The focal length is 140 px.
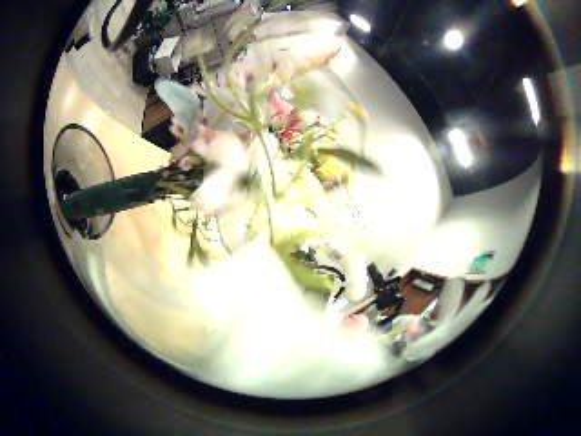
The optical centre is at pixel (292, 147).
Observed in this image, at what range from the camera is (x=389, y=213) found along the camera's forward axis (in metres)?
1.213

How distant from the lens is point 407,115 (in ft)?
5.388

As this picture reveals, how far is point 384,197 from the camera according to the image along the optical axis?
1.277 meters

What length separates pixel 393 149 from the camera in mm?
1460

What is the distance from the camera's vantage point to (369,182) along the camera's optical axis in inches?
52.35

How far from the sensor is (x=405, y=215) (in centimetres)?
119.9

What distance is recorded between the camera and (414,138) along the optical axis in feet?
4.997

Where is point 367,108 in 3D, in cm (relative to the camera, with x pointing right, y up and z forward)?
(99.3, 52.4, 164.2)

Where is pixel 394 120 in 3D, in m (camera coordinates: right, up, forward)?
(1.408, 0.370, 1.597)

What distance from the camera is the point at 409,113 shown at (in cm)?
165.7

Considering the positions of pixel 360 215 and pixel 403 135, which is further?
pixel 403 135

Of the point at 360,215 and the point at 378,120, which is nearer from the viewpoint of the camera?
the point at 360,215

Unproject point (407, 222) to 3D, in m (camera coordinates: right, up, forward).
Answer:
(1.353, -0.882, 1.167)

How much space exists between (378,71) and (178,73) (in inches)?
117.60

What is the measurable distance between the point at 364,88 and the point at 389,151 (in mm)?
977

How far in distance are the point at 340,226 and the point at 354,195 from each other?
341mm

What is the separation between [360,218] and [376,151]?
77.1cm

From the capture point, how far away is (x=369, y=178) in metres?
1.346

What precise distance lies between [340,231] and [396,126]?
1.514 m

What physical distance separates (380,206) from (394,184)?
0.328 m
